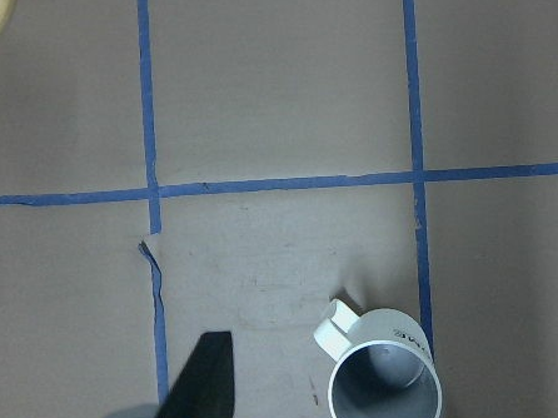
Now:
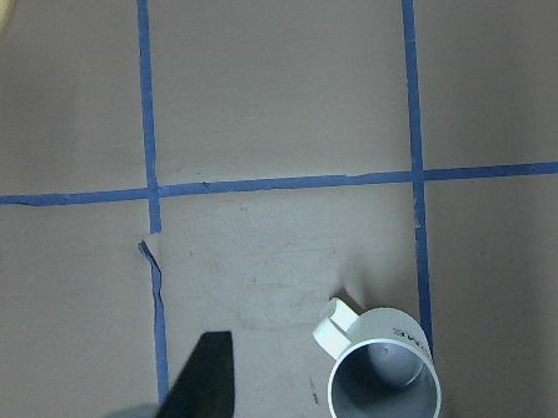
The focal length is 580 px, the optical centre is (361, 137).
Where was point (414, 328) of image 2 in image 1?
[415, 329]
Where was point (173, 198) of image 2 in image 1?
[173, 198]
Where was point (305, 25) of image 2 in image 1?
[306, 25]
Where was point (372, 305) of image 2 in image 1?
[372, 307]
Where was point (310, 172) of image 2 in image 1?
[311, 172]
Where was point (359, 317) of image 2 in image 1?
[360, 318]
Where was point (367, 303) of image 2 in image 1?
[367, 304]
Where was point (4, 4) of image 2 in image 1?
[4, 4]
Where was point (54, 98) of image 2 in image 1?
[54, 98]
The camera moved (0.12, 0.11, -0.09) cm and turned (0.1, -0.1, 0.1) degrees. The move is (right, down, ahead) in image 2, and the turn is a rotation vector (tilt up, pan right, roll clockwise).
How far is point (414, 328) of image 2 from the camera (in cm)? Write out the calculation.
Match in image 1: (415, 329)
Lens distortion: small
With the camera's turn undone = (415, 329) rotated by (-0.1, 0.1, -0.1) degrees = (416, 330)
Shift in x = 416 - 414 = 2 px, too small to triangulate
Depth: about 48.9 cm
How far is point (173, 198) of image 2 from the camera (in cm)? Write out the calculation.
Match in image 1: (173, 198)
Lens distortion: small
With the camera's turn undone = (173, 198) rotated by (-0.1, 0.1, -0.1) degrees = (174, 199)
Shift in x = 174 - 173 = 1 px, too small to triangulate
Depth: about 52.8 cm
